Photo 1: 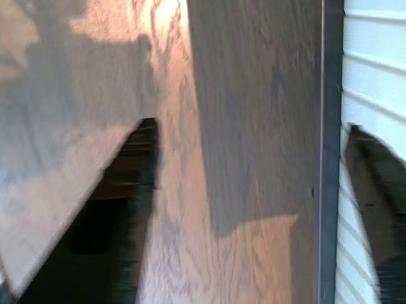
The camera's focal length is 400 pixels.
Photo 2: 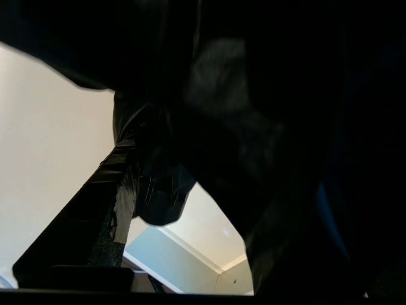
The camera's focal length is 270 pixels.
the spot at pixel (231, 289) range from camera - 0.425m.
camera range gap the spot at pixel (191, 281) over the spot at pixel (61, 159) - 0.179m.
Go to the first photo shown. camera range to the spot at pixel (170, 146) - 0.519m.
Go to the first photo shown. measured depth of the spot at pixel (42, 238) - 0.538m.
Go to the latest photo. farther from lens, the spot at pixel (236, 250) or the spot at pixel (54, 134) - The spot at pixel (236, 250).
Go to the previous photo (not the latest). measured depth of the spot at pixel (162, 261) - 0.582m.
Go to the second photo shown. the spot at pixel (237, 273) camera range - 0.439m.
